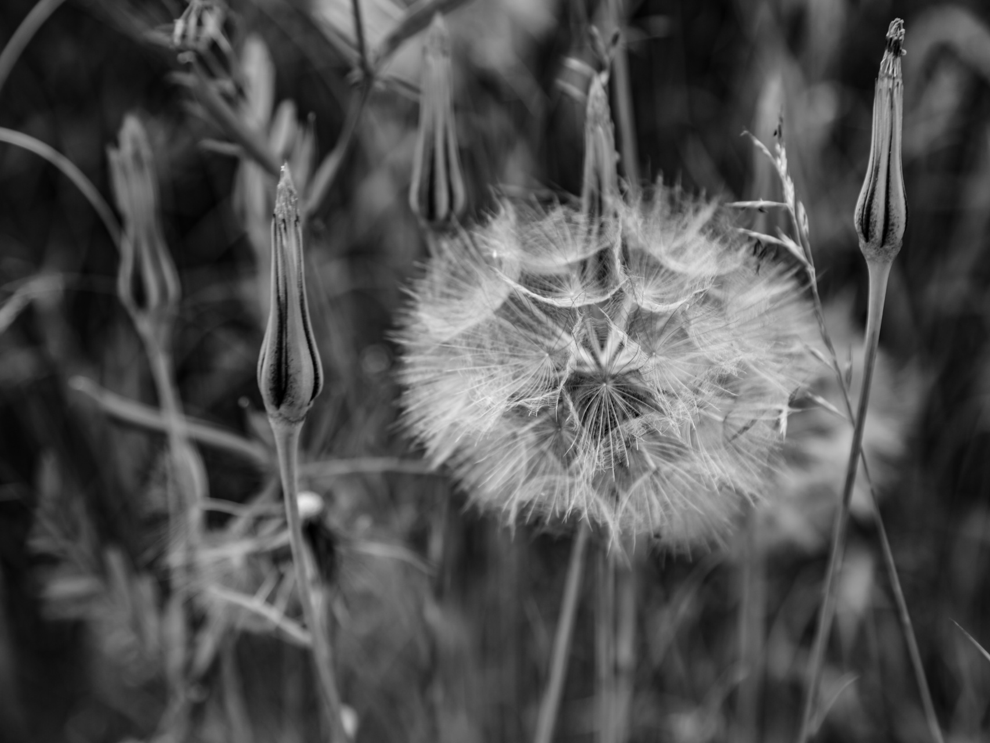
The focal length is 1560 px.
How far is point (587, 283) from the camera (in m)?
0.303
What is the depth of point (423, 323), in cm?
30.6
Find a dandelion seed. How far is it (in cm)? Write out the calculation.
Pixel: (606, 359)
Opposite edges: (405, 325), (790, 392)
Span in the image = sqrt((790 - 405)**2 + (392 - 325)**2) = 391 px
Actual span ~ 7.5 cm
Depth = focal length * actual span / span in the image = 1560 * 7.5 / 391 = 29.9 cm
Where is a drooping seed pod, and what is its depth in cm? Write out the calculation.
Pixel: (289, 320)
Opposite edges: (284, 166), (291, 422)
Span in the image = sqrt((291 - 284)**2 + (422 - 166)**2) = 256 px
Actual span ~ 4.1 cm
Depth = focal length * actual span / span in the image = 1560 * 4.1 / 256 = 25.0 cm
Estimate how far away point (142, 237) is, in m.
0.326
